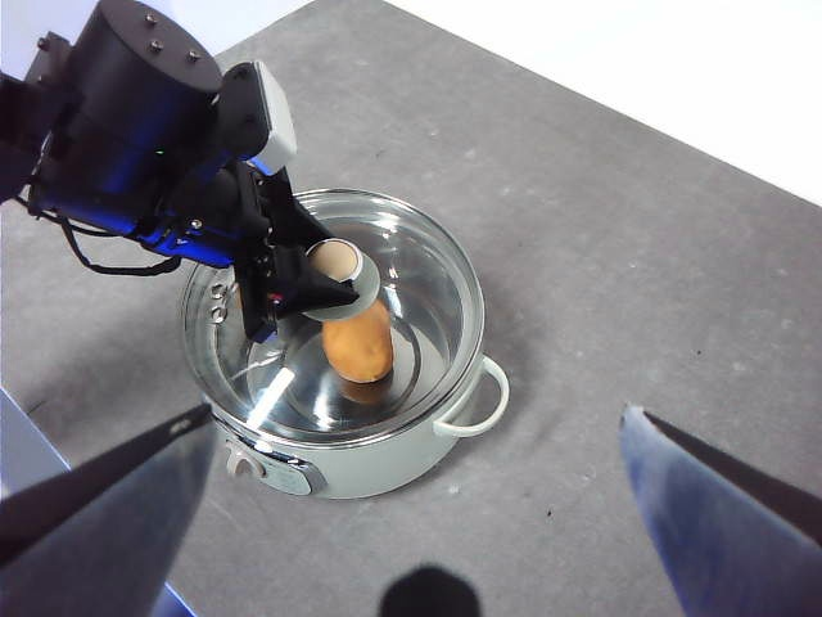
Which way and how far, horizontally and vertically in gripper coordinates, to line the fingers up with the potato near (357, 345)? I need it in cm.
5.3 cm to the left, 13.7 cm down.
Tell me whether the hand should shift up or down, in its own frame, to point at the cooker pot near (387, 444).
Down.
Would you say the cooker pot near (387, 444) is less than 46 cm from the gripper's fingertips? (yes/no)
Yes.
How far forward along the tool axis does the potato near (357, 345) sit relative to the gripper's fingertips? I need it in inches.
13.1 in.
